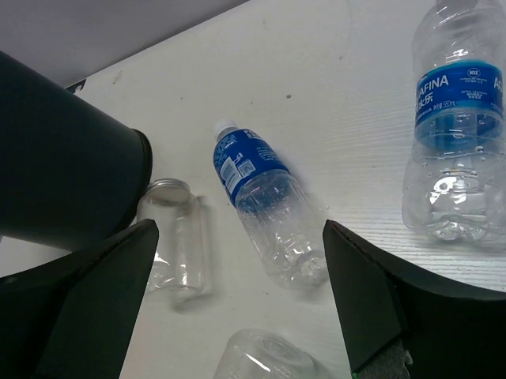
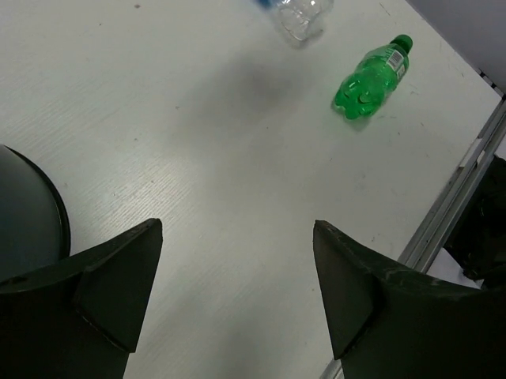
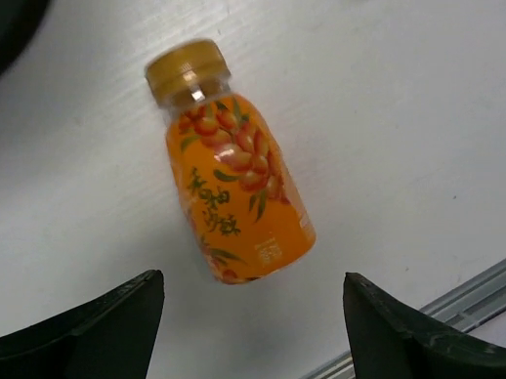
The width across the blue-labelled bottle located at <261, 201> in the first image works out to 7.1 cm.
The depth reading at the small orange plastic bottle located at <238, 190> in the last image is 17.9 cm.
